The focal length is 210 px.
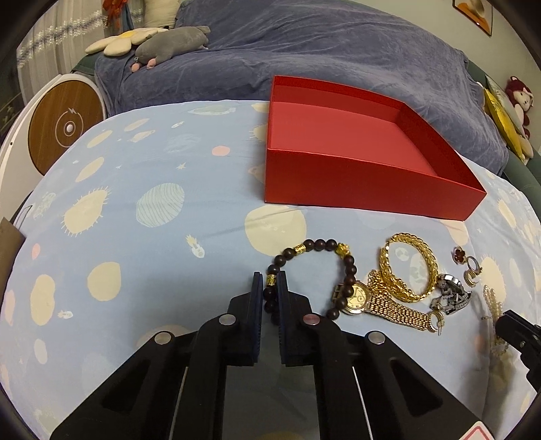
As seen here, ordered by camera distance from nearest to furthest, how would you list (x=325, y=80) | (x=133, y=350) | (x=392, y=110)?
1. (x=133, y=350)
2. (x=392, y=110)
3. (x=325, y=80)

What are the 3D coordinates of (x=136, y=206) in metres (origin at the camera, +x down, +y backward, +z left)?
(-0.018, -0.158, 0.121)

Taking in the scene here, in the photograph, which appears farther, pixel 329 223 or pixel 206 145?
pixel 206 145

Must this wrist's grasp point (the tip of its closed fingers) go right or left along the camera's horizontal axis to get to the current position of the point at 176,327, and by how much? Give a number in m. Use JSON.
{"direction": "left", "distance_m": 0.056}

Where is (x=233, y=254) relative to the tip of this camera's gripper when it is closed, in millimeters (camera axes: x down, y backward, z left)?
(-17, -8, 26)

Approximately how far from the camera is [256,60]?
622 millimetres

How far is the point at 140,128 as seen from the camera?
0.251 metres

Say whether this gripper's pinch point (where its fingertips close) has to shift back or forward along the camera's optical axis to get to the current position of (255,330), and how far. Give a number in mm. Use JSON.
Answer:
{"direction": "back", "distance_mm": 54}

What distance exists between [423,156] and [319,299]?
28.2cm

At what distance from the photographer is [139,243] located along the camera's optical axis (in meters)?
0.137

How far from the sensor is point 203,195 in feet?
0.554

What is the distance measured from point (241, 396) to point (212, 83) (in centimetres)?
87.1

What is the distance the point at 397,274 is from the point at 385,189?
69mm

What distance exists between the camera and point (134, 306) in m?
0.108

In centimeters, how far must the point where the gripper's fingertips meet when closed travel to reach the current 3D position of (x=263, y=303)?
1.6

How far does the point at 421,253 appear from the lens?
0.478ft

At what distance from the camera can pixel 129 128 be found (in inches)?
10.13

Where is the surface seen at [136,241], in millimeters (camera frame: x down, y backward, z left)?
(11, -138, 105)

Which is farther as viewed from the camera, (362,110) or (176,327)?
(362,110)

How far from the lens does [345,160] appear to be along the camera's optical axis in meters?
0.134

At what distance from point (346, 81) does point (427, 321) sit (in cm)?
78.5

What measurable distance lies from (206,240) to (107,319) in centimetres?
9.5

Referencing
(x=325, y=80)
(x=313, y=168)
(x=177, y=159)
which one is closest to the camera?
(x=313, y=168)

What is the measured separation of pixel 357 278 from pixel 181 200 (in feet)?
0.492

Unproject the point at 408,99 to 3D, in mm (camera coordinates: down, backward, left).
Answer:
(-502, -577, -535)

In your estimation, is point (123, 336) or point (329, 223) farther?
point (329, 223)

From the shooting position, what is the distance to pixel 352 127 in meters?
0.270
